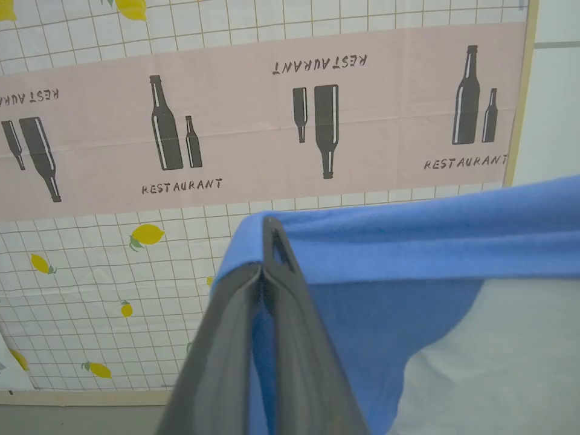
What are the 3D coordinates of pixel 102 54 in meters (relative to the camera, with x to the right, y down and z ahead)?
(-0.353, -0.309, 0.505)

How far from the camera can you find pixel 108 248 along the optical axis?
65.2 cm

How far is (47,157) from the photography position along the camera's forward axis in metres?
0.56

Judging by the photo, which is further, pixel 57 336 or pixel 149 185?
pixel 57 336

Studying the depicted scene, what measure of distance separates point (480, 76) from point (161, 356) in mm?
990

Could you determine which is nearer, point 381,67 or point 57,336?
point 381,67

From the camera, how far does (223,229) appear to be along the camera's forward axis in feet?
2.17

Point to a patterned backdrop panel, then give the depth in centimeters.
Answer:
(227, 138), 59.1 centimeters

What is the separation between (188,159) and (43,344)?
2.260ft

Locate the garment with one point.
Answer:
(470,229)

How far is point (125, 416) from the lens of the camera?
32.73 inches

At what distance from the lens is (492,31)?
57.5cm

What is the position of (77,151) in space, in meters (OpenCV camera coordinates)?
(-0.443, -0.139, 0.563)

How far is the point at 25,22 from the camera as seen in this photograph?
46.6cm

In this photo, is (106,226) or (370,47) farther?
(106,226)

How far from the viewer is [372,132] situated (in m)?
0.62

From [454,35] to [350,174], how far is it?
12.35 inches

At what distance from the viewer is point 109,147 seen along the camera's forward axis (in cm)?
56.8

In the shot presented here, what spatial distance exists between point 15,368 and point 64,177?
654 millimetres
